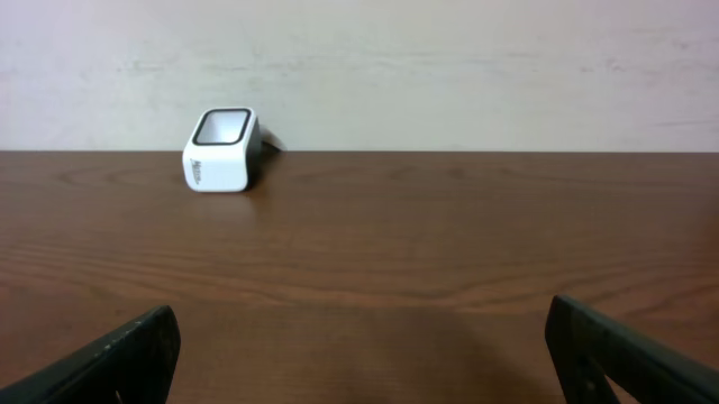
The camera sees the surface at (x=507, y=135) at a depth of 57 cm.
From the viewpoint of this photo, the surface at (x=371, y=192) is 49 cm away.
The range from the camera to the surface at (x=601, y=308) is 31 cm.
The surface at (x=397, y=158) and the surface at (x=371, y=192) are 11 cm apart.
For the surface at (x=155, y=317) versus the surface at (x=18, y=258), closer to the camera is the surface at (x=155, y=317).
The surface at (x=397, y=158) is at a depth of 58 cm.
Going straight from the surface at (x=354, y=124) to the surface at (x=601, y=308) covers 41 cm.
